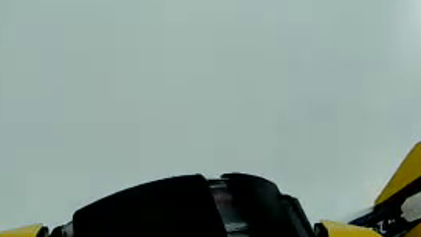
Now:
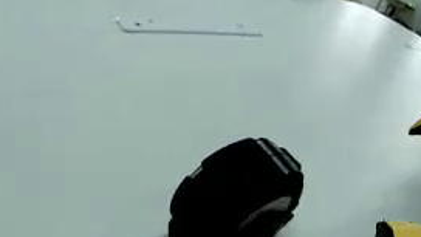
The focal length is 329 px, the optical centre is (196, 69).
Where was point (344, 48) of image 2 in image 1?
out of view
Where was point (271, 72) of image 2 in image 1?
[333, 30]
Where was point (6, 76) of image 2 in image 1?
out of view
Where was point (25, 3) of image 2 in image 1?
out of view
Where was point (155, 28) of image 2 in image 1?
out of view
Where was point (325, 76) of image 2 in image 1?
[407, 44]
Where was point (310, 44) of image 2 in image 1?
[392, 0]
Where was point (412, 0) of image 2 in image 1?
out of view
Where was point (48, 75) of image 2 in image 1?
[18, 20]
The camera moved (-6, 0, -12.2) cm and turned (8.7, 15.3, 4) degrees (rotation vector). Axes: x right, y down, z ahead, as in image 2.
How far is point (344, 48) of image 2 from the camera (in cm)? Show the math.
Match in image 1: out of view, so can't triangulate
Depth by eye ≈ 70.5 cm
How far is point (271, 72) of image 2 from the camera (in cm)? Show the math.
Match in image 1: (333, 30)
Lens distortion: too large to triangulate
Depth by eye ≈ 48.1 cm
